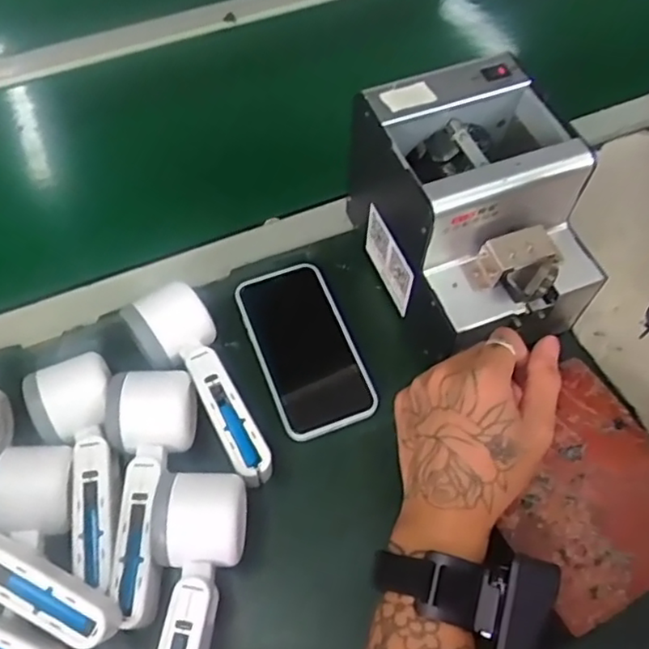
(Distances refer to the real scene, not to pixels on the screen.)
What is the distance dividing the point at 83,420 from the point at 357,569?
8.42 inches

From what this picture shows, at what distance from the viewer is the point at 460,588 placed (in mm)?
350

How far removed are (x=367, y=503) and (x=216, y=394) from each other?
5.25 inches

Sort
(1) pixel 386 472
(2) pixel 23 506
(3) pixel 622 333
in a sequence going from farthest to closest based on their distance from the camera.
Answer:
1. (3) pixel 622 333
2. (1) pixel 386 472
3. (2) pixel 23 506

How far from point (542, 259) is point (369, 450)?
18.5cm

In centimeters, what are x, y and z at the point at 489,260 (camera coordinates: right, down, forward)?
(11.6, -4.5, 44.3)

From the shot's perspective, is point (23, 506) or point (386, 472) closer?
point (23, 506)

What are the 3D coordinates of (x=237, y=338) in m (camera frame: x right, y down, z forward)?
(-0.071, 0.012, 0.516)

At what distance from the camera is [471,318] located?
1.420 ft

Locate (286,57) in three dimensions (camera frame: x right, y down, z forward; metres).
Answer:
(-0.055, -0.379, 0.894)

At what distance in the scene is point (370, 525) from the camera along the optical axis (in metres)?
0.441

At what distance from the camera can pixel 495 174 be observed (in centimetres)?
41.6

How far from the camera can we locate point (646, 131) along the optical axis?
635 mm

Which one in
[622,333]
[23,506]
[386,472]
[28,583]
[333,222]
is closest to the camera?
[28,583]

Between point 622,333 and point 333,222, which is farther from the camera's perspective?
point 333,222

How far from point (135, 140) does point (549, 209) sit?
853mm

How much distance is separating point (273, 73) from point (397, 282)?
1.845 ft

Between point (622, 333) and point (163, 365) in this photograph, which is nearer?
point (163, 365)

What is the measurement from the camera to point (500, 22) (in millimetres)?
1066

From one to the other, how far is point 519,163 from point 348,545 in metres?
0.283

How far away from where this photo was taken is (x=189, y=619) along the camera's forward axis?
372mm

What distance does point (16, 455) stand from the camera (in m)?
0.421

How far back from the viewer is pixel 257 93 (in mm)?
979
